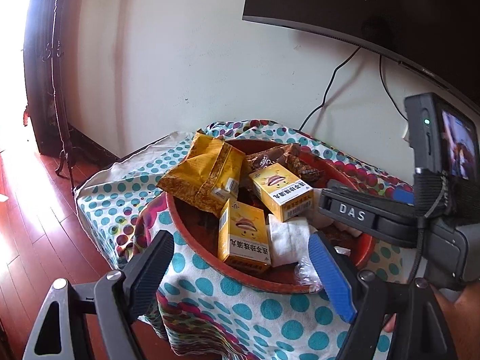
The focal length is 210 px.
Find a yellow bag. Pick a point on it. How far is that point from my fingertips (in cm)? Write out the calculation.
Where the fingertips would meet: at (240, 228), depth ≈ 13.1 cm
Yellow bag: at (205, 180), depth ≈ 28.3 cm
Forward = object depth - fingertip depth = 28.3 - 13.1 = 15.2 cm
Right of the fingertips ≈ -4.8 cm
Down from the fingertips ≈ -2.7 cm
Distance = √(forward² + right² + down²) = √(15.2² + (-4.8)² + (-2.7)²) = 16.2 cm
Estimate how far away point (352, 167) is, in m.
0.46
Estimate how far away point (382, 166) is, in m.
0.52
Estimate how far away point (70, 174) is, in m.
0.96
